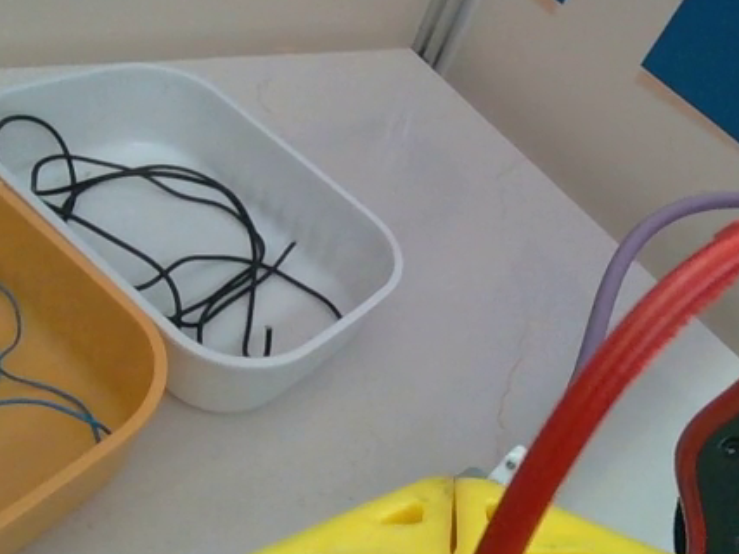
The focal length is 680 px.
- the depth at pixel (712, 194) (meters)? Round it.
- 0.56 m
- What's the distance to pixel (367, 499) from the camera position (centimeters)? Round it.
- 38 cm
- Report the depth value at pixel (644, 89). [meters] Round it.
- 0.65 m
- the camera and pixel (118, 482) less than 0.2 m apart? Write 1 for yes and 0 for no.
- 0
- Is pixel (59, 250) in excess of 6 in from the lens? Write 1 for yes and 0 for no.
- 1
